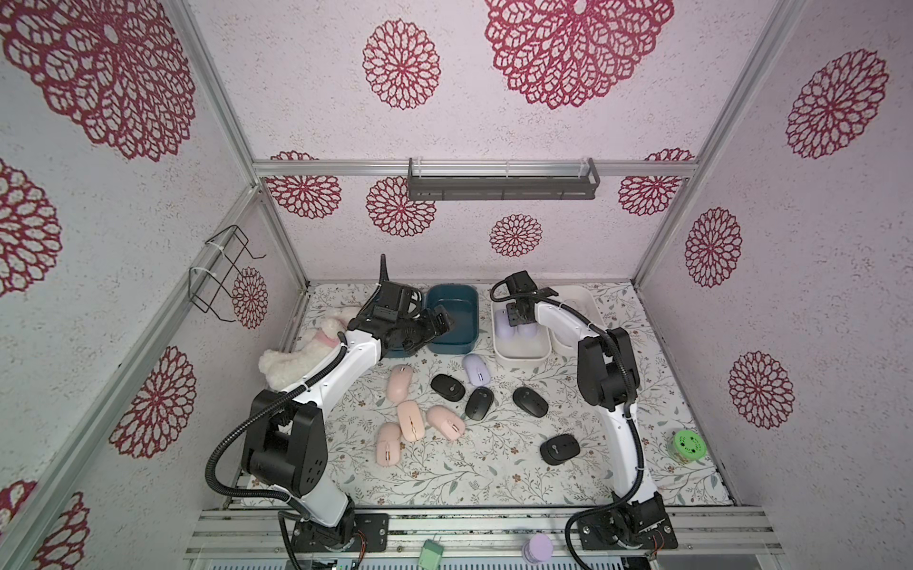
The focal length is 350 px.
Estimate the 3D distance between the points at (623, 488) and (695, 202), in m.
0.815
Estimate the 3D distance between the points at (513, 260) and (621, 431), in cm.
71.8
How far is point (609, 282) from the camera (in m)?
1.248
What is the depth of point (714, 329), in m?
0.940
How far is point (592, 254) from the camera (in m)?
1.207
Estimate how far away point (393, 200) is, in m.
1.039
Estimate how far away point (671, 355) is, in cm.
110.1
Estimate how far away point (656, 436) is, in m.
0.890
